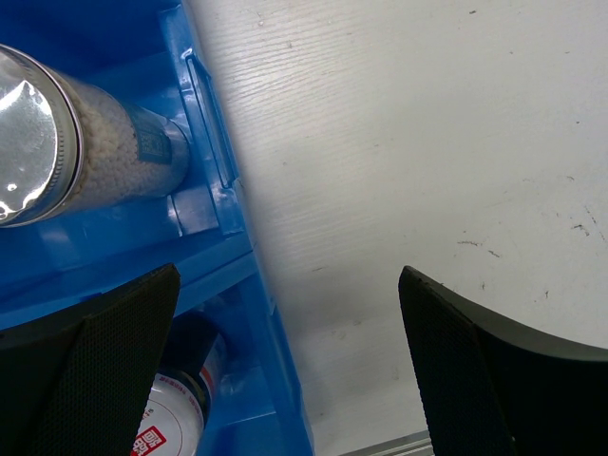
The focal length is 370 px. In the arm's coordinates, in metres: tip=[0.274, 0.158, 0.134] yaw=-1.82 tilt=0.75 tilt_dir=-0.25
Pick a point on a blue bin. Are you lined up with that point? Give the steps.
Blue bin: pixel (131, 47)
Where the gripper would land if it went straight down: (295, 233)
Error right in the picture ≈ -0.103 m
Error up in the picture ≈ 0.119 m
Picture right, in the arm's axes = (cos(yaw), sin(yaw)) = (cos(-1.82), sin(-1.82)) = (-0.247, -0.969)
Picture up, in the arm's axes = (-sin(yaw), cos(yaw)) = (0.969, -0.247)
Move = error right × picture right + error up × picture up = -0.103 × (-0.247, -0.969) + 0.119 × (0.969, -0.247) = (0.141, 0.070) m
Goal = tip + move = (0.274, 0.158) + (0.141, 0.070) = (0.415, 0.228) m
Length of the move = √(0.141² + 0.070²) = 0.157 m
Lined up (within 0.02 m)? 0.157 ≥ 0.02, so no
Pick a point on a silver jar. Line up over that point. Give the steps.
Silver jar: pixel (79, 149)
Where the gripper would land if it went straight down: (295, 233)
Error right in the picture ≈ -0.071 m
Error up in the picture ≈ 0.047 m
Picture right, in the arm's axes = (cos(yaw), sin(yaw)) = (cos(-1.82), sin(-1.82)) = (-0.247, -0.969)
Picture up, in the arm's axes = (-sin(yaw), cos(yaw)) = (0.969, -0.247)
Move = error right × picture right + error up × picture up = -0.071 × (-0.247, -0.969) + 0.047 × (0.969, -0.247) = (0.063, 0.057) m
Goal = tip + move = (0.274, 0.158) + (0.063, 0.057) = (0.337, 0.215) m
Length of the move = √(0.063² + 0.057²) = 0.085 m
Lined up to begin with (within 0.02 m)? 0.085 ≥ 0.02, so no
